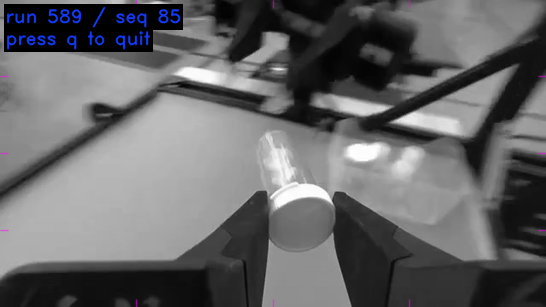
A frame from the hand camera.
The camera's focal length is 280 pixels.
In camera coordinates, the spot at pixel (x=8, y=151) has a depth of 174.5 centimetres.
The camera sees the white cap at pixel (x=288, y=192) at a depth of 10.2 centimetres.
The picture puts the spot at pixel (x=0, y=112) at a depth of 204.9 centimetres.
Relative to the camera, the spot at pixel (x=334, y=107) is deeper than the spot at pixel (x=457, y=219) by 21.8 centimetres.
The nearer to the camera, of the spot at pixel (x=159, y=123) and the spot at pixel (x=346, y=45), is the spot at pixel (x=346, y=45).
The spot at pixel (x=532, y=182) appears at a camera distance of 51.6 centimetres.
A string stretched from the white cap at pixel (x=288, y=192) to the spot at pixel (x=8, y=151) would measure 236.8 centimetres.
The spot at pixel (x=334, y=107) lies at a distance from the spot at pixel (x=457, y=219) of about 34.1 centimetres.
